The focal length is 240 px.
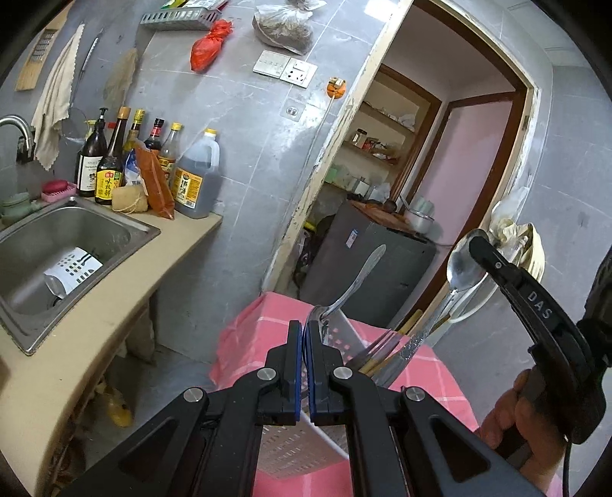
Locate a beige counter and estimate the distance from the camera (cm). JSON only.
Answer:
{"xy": [115, 306], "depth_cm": 26.3}

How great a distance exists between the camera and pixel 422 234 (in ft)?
4.189

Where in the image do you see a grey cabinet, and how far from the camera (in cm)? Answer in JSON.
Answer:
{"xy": [344, 271], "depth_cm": 123.2}

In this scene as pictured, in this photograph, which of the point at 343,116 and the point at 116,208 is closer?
the point at 116,208

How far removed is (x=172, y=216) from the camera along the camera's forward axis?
0.550 m

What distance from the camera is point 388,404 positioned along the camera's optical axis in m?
0.066

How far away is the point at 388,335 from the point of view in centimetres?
21.2

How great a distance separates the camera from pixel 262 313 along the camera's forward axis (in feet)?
1.393

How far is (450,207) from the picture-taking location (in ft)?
4.012

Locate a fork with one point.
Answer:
[376, 344]

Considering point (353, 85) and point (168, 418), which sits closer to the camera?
point (168, 418)

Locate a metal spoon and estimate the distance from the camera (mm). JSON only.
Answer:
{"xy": [461, 268], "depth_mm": 161}

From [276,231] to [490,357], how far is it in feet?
3.078

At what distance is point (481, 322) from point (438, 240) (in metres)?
0.651

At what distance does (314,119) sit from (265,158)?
0.186m

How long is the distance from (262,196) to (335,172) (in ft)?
3.988

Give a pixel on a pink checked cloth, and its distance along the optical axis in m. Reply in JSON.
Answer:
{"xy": [440, 366], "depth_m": 0.449}

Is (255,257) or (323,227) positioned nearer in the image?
(255,257)

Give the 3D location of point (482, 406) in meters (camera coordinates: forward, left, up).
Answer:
(0.572, -0.677, -0.527)

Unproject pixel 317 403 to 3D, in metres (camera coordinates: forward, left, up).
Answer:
(0.068, -0.005, -0.045)

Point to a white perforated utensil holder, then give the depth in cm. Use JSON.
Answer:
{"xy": [344, 340], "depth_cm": 21.3}

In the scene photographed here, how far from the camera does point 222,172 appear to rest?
64.4 centimetres

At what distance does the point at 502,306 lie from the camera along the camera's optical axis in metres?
0.673
